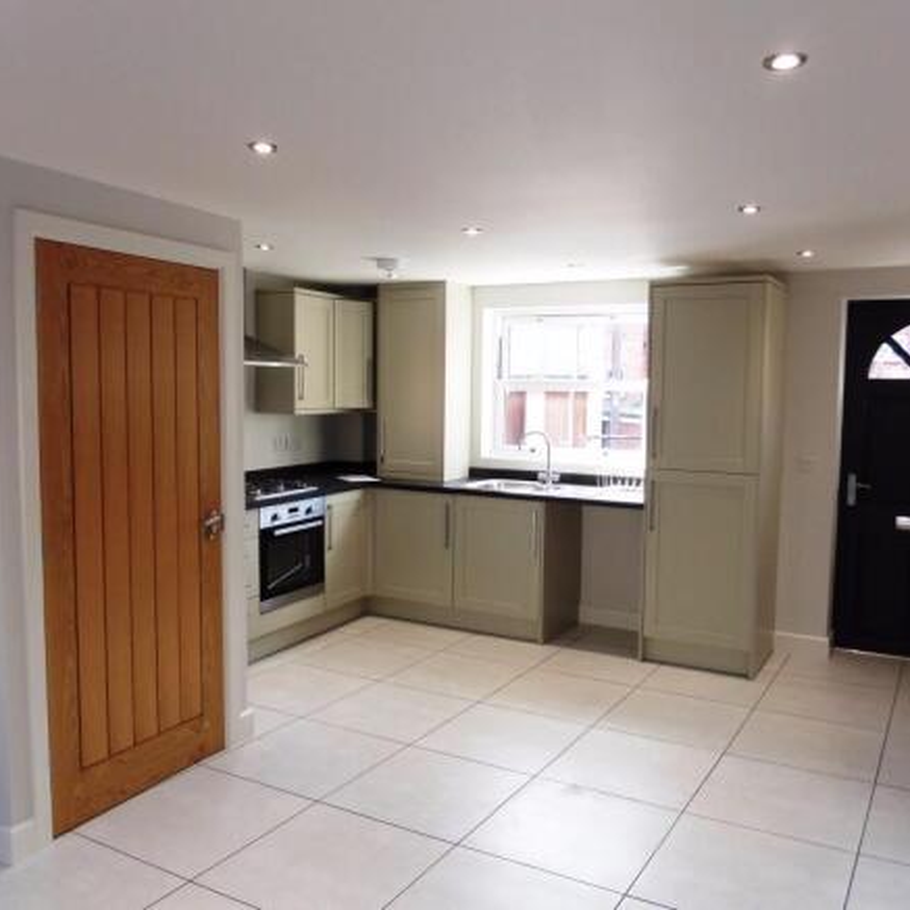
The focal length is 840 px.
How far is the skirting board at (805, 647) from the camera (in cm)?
491.5
